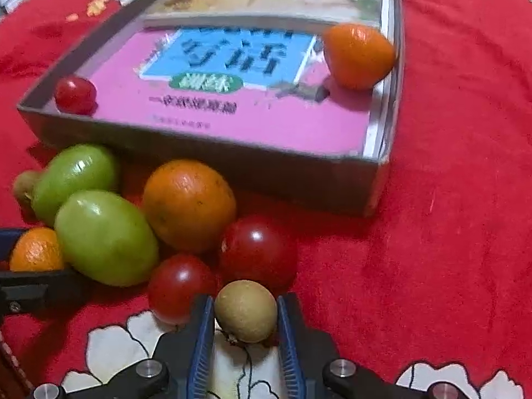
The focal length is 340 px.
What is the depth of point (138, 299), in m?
0.149
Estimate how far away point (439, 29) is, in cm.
22.2
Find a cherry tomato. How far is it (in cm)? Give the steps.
Position in the image: (258, 251)
Edge pixels: (222, 241), (297, 263)
Apparent size = √((297 − 222)² + (263 − 241)²) = 78 px
True size ≈ 3.1 cm
Depth = focal length × true size / apparent size = 340 × 3.1 / 78 = 13.5 cm
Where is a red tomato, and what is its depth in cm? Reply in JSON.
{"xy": [182, 276], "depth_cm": 13.5}
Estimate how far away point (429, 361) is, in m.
0.105
